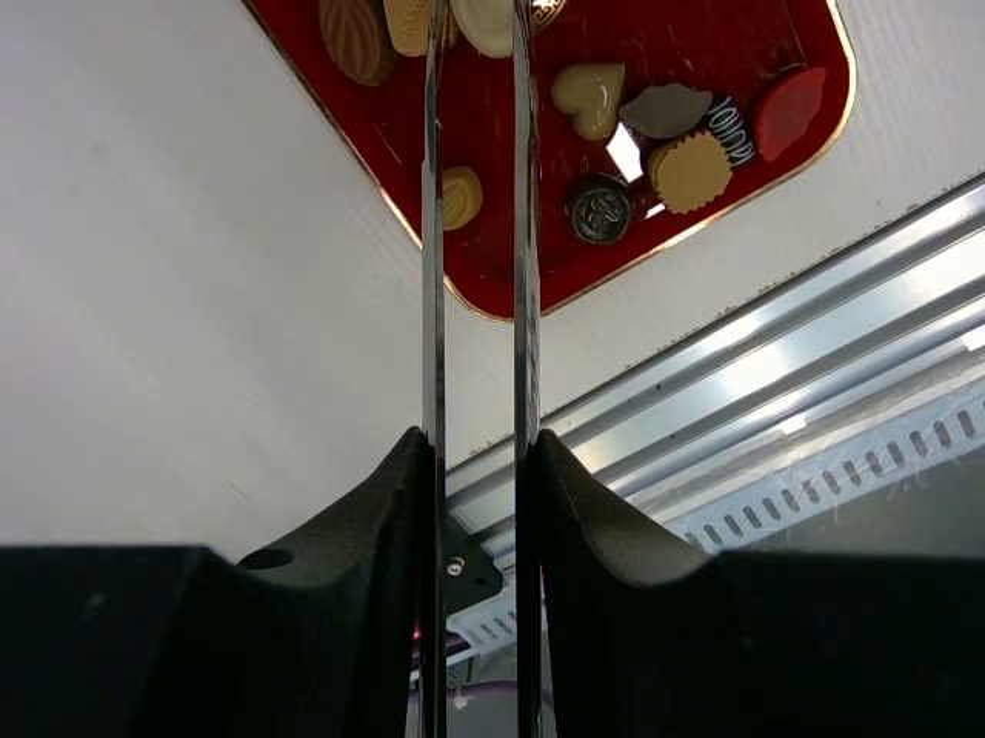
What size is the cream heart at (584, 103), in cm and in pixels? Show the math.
Real size ≈ 2.4 cm
Edge pixels: (553, 103), (619, 103)
Apparent size = 619 − 553 = 66 px
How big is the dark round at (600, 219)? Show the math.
Real size ≈ 2.8 cm
Edge pixels: (600, 174), (600, 245)
Apparent size = 245 − 174 = 71 px
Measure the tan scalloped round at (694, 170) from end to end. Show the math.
Real size ≈ 2.8 cm
Edge pixels: (652, 188), (727, 158)
Apparent size = √((727 − 652)² + (188 − 158)²) = 81 px
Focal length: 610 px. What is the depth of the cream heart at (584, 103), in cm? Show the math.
Depth = focal length × real size / apparent size = 610 × 2.4 / 66 = 22.2 cm
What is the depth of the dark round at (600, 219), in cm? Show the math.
Depth = focal length × real size / apparent size = 610 × 2.8 / 71 = 24.1 cm
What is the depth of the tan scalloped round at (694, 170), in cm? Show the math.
Depth = focal length × real size / apparent size = 610 × 2.8 / 81 = 21.1 cm
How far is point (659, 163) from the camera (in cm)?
22.3
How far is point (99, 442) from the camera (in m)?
0.336
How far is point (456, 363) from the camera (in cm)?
29.5
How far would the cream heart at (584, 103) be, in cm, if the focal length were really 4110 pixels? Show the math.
Depth = focal length × real size / apparent size = 4110 × 2.4 / 66 = 149.5 cm
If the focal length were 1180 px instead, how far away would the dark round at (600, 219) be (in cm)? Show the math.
Depth = focal length × real size / apparent size = 1180 × 2.8 / 71 = 46.5 cm
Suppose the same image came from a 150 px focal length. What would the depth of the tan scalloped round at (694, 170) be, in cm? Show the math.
Depth = focal length × real size / apparent size = 150 × 2.8 / 81 = 5.2 cm
